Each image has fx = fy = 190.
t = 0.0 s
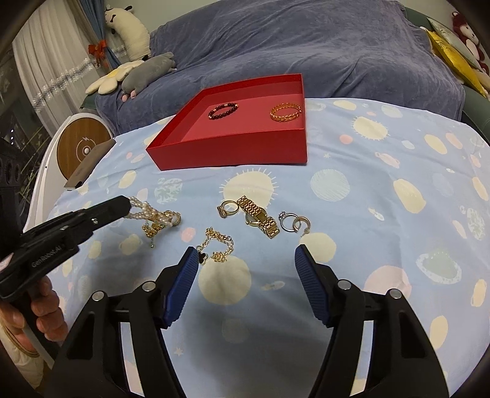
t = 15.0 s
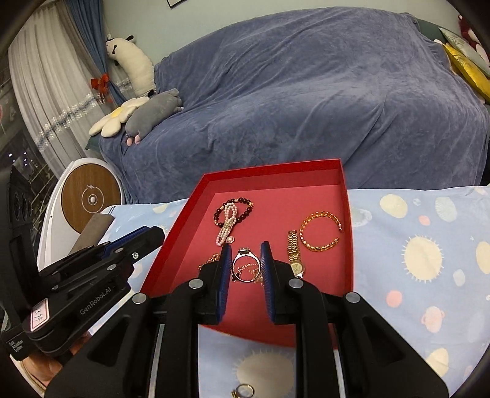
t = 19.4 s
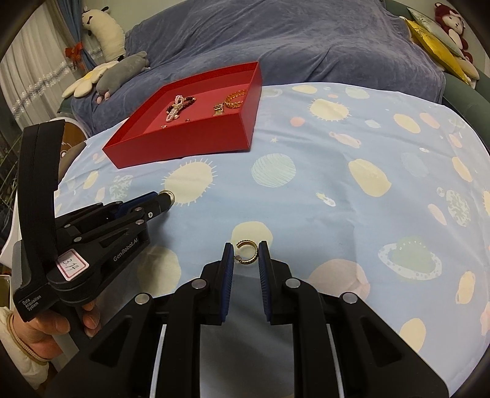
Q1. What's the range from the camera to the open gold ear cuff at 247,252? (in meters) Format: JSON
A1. {"estimate_m": 0.146}

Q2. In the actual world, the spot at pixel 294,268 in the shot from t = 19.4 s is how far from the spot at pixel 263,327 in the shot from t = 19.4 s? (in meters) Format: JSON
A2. {"estimate_m": 0.049}

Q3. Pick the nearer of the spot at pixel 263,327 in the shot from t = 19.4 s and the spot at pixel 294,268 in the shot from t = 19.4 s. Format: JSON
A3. {"estimate": "spot at pixel 263,327 in the shot from t = 19.4 s"}

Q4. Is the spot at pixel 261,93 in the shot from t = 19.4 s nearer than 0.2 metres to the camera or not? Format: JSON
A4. {"estimate": false}

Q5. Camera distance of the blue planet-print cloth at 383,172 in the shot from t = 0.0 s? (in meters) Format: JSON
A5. {"estimate_m": 0.184}

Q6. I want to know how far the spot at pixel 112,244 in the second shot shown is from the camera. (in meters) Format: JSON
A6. {"estimate_m": 0.131}

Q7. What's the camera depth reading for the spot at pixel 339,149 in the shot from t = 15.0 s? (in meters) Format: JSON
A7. {"estimate_m": 0.582}

